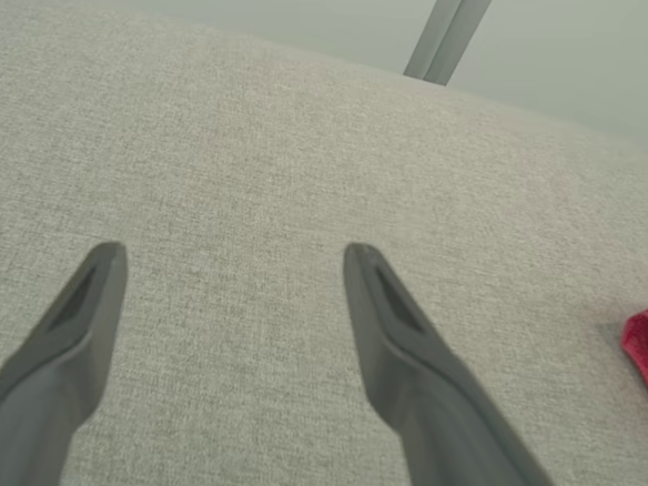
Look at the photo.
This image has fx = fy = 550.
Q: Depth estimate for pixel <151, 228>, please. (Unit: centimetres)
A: approx. 21.2 centimetres
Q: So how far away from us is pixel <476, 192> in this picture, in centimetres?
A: approx. 31.5 centimetres
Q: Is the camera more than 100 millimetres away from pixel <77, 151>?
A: yep
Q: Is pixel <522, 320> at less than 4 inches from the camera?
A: nope
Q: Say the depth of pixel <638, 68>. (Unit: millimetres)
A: approx. 763 millimetres
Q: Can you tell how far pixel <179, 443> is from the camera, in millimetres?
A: approx. 159 millimetres
